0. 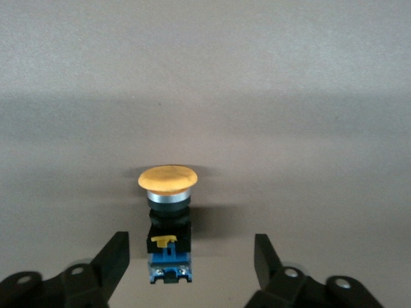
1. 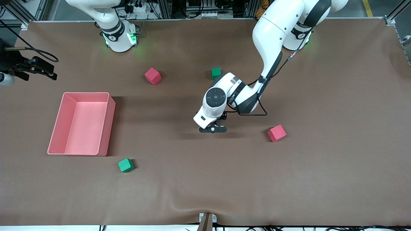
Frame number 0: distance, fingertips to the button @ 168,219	1.0 in
